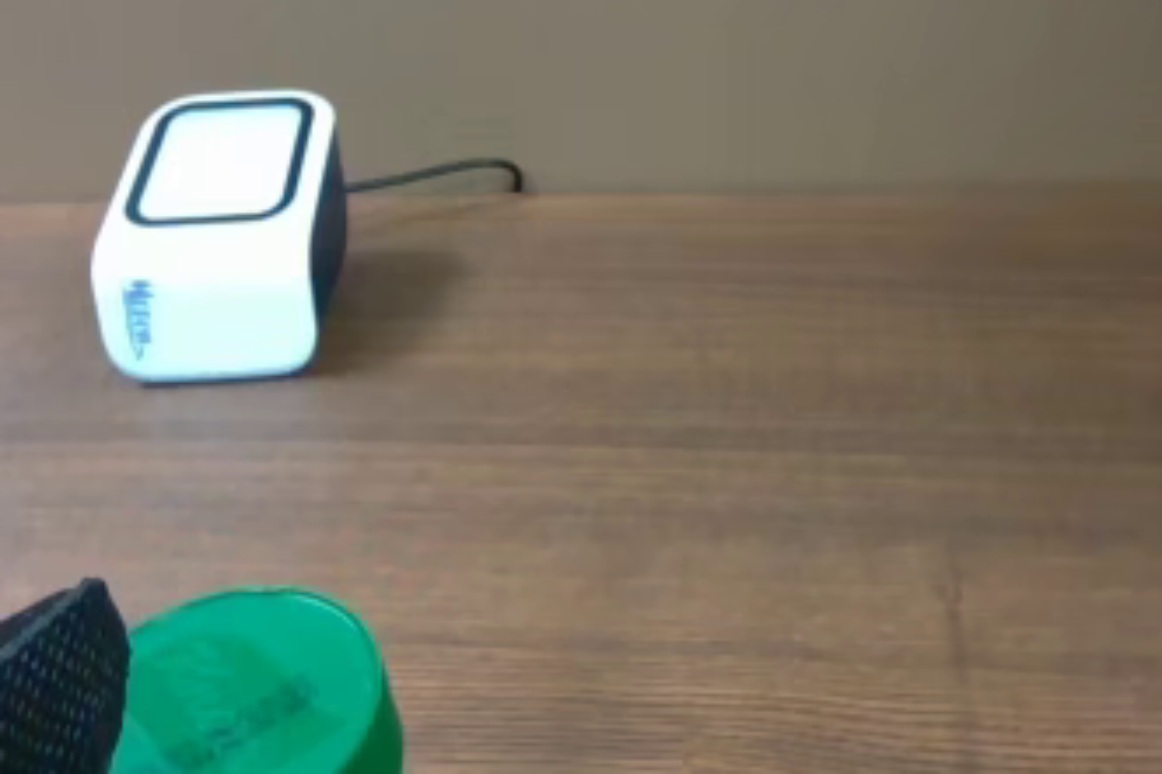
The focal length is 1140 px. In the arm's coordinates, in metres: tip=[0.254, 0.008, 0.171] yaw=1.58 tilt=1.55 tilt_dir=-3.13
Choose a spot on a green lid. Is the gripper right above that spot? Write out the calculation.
Green lid: pixel (257, 754)
Spot straight below the gripper: below the image
Gap right in the image ≈ -0.078 m
Gap up in the image ≈ 0.072 m
Image right, in the arm's axes = (cos(yaw), sin(yaw)) = (cos(1.58), sin(1.58)) = (-0.009, 1.000)
Image up, in the arm's axes = (-sin(yaw), cos(yaw)) = (-1.000, -0.009)
Move = gap right · image right + gap up · image up = -0.078 · (-0.009, 1.000) + 0.072 · (-1.000, -0.009) = (-0.071, -0.079) m
New position = tip + move = (0.254, 0.008) + (-0.071, -0.079) = (0.183, -0.071) m
Distance to move = √((-0.071)² + (-0.079)²) = 0.106 m
Lined up (within 0.02 m)? 0.106 ≥ 0.02, so no
